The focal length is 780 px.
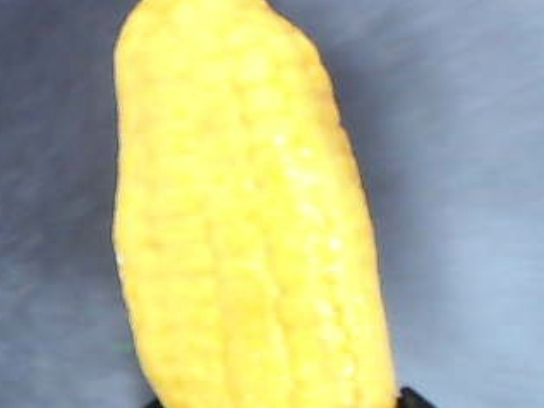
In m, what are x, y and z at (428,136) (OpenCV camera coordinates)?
(0.033, -0.014, 0.167)

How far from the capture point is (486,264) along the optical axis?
170 mm

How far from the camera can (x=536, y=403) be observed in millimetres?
173

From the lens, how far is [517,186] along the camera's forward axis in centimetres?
17.0

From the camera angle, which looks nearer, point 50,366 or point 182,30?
point 182,30

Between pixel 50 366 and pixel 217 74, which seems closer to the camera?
pixel 217 74

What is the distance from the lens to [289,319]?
10.7 centimetres

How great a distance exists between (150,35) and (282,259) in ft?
0.129

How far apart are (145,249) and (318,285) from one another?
0.085 ft

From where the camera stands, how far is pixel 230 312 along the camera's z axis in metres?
0.108

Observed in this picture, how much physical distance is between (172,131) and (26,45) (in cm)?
6.1

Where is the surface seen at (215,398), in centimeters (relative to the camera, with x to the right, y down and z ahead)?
(-0.8, 2.7, 10.8)

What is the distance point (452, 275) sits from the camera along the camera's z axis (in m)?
0.170

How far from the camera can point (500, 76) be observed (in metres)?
0.168

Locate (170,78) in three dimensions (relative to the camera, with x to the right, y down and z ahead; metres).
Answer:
(-0.015, -0.018, 0.115)

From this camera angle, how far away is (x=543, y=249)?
0.171m

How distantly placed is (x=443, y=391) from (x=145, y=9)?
10.5 centimetres

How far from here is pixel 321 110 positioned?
118 millimetres

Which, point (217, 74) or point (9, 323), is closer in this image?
point (217, 74)

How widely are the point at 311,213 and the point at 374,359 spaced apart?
23mm

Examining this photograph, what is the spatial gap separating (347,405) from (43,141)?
8.8 cm
